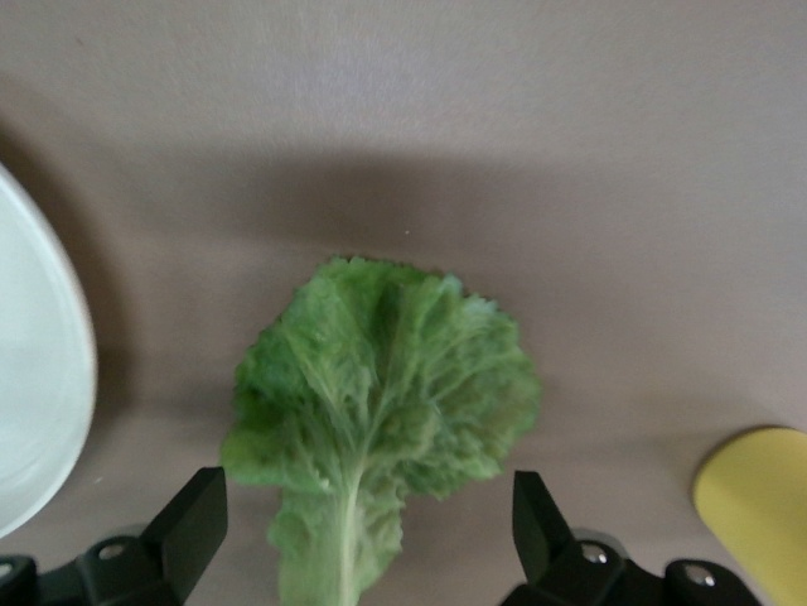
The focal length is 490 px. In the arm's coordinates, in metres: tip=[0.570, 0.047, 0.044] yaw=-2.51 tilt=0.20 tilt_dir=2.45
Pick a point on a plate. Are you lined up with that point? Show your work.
Plate: at (48, 362)
Going straight down, the gripper lands at: (374, 435)
Gap right in the picture ≈ -0.124 m
Gap up in the picture ≈ 0.031 m
Picture right, in the arm's axes = (cos(yaw), sin(yaw)) = (cos(-2.51), sin(-2.51)) = (-0.807, -0.590)
Picture up, in the arm's axes = (-sin(yaw), cos(yaw)) = (0.590, -0.807)
Move = gap right × picture right + gap up × picture up = -0.124 × (-0.807, -0.590) + 0.031 × (0.590, -0.807) = (0.118, 0.048) m
Goal = tip + move = (0.570, 0.047) + (0.118, 0.048) = (0.688, 0.095) m
Length of the move = √(0.118² + 0.048²) = 0.127 m
Lined up (within 0.02 m)? 0.127 ≥ 0.02, so no
